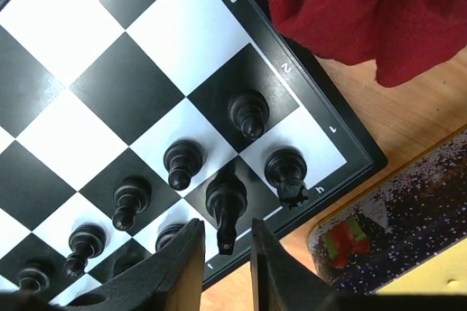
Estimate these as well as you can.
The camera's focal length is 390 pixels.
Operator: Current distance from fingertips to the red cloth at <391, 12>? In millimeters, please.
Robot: around 94 mm
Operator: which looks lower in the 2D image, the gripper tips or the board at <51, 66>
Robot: the gripper tips
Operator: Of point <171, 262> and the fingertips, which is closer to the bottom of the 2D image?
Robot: point <171, 262>
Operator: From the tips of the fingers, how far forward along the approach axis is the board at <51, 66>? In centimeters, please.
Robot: around 4.0 cm
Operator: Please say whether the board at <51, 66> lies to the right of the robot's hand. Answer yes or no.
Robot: no
